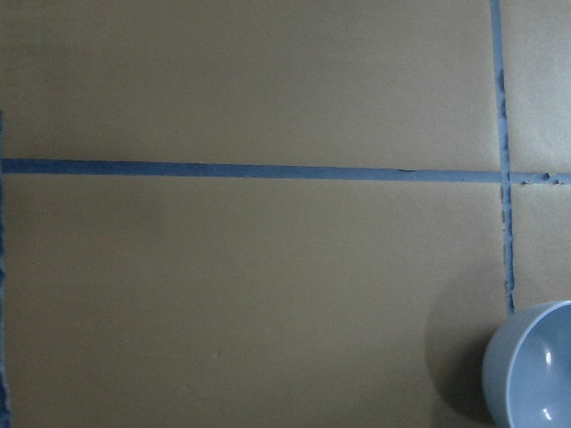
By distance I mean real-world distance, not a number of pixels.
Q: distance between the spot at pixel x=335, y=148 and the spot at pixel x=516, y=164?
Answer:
0.178 m
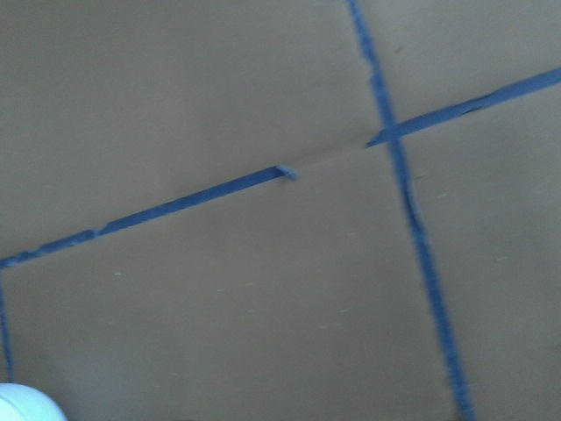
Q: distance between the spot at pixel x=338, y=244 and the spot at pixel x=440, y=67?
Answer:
0.149 m
